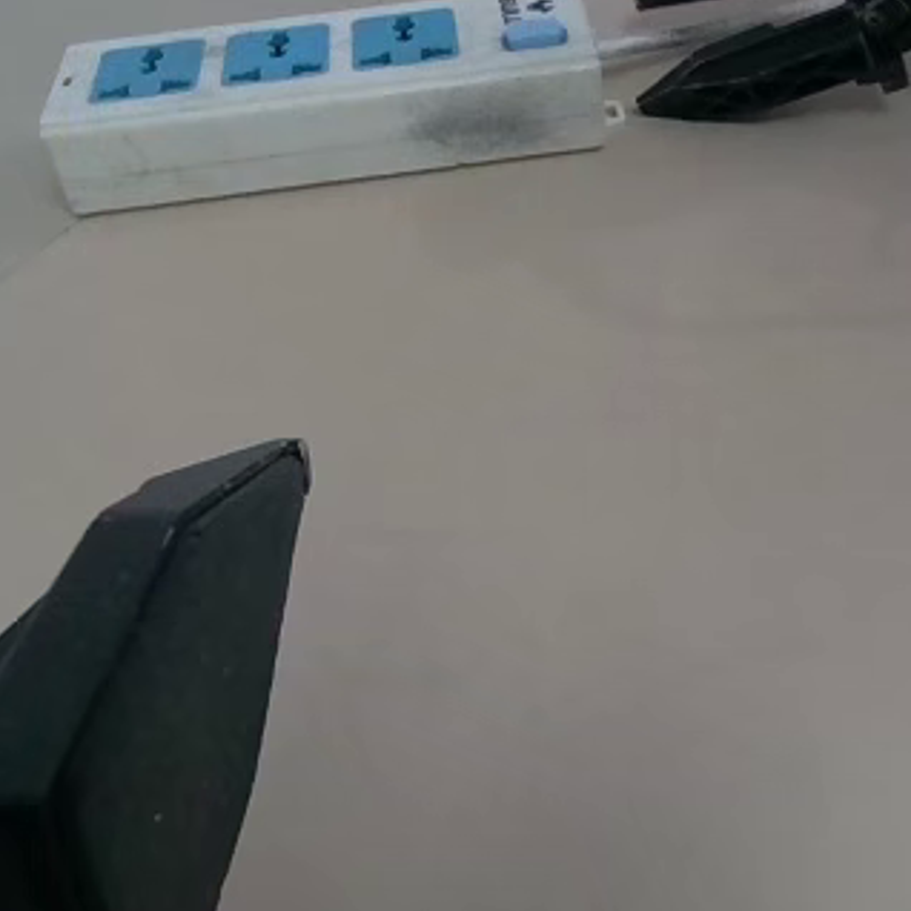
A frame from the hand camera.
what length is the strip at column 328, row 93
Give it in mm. 171 millimeters
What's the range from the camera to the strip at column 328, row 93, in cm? 34.7 centimeters
